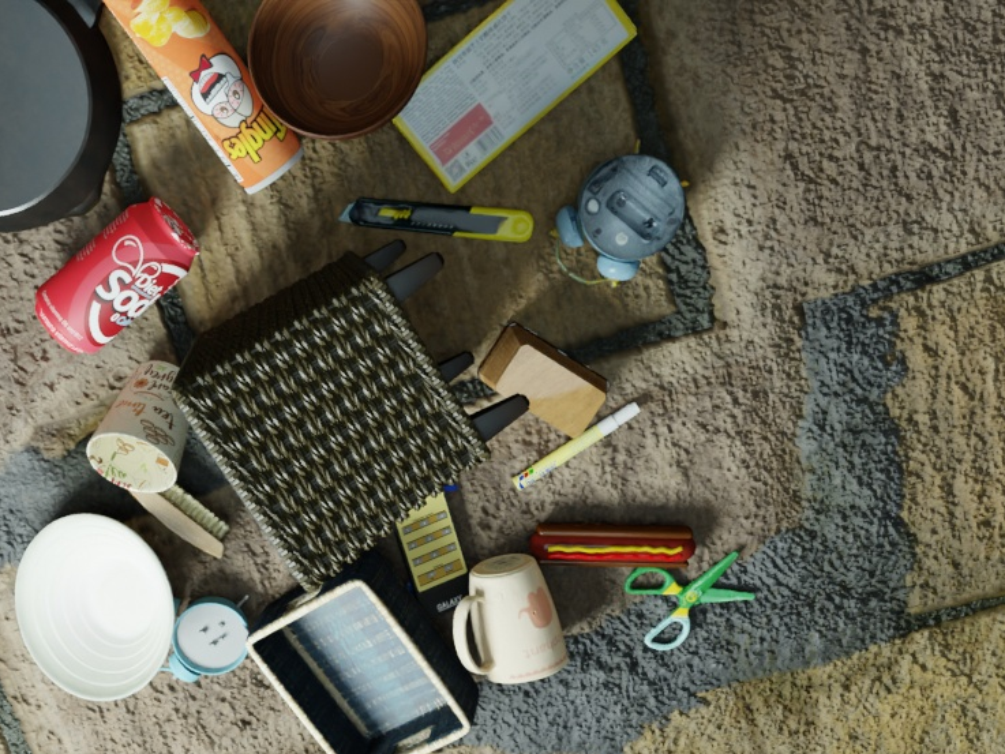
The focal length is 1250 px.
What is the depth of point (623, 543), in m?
1.155
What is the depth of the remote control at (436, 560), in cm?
118.2
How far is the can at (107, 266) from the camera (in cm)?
109.4
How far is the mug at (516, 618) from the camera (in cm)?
116.7
